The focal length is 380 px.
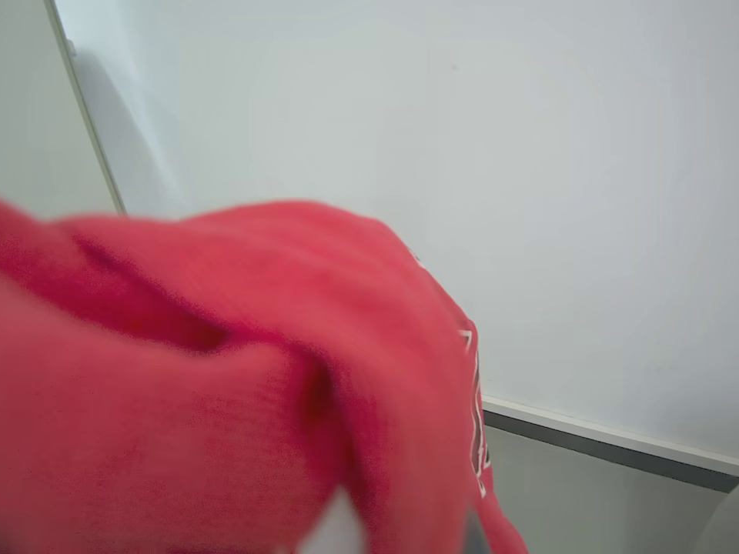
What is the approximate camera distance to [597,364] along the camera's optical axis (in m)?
0.560

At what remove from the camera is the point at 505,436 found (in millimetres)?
695

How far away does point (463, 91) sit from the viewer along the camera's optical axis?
50.5 centimetres

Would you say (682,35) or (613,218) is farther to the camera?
(613,218)

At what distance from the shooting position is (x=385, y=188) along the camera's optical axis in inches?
24.13

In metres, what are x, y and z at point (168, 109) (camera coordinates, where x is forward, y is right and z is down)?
(0.766, -0.398, -0.332)

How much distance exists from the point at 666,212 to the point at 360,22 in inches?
18.40

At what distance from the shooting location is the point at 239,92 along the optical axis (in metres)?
0.671

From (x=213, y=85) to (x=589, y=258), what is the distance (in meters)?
0.685

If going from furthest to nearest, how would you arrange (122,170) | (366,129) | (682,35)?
(122,170) → (366,129) → (682,35)

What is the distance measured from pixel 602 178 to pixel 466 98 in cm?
20.1

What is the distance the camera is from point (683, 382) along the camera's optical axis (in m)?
0.509

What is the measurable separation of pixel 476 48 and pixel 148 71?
63.4cm

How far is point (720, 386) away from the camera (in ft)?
1.596

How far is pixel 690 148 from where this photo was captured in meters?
0.414

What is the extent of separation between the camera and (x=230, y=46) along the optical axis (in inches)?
25.30

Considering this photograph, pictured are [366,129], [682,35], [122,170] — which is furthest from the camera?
[122,170]

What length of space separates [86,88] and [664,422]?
1306 millimetres

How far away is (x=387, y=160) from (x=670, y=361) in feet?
1.663

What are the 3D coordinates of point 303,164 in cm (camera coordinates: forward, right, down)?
(66.8, -11.5, -19.5)

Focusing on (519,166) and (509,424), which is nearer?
(519,166)

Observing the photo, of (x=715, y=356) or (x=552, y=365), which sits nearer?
(x=715, y=356)

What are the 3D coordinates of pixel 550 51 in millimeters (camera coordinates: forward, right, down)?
(445, 210, -262)
